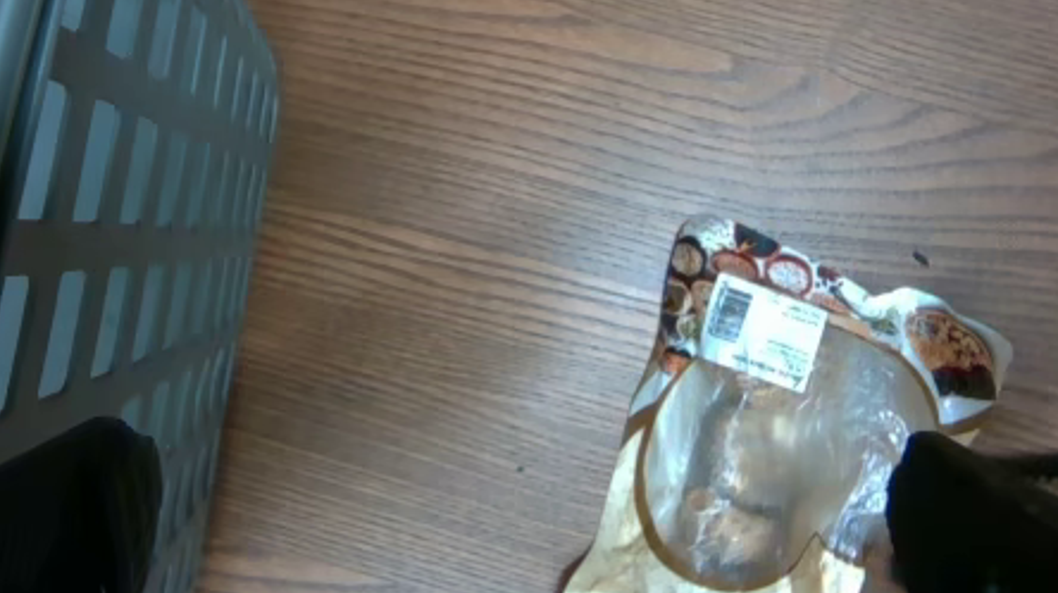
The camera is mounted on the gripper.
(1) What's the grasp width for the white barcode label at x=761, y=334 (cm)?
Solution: About 4.9 centimetres.
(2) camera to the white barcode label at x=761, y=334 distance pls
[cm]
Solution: About 34.1 centimetres.
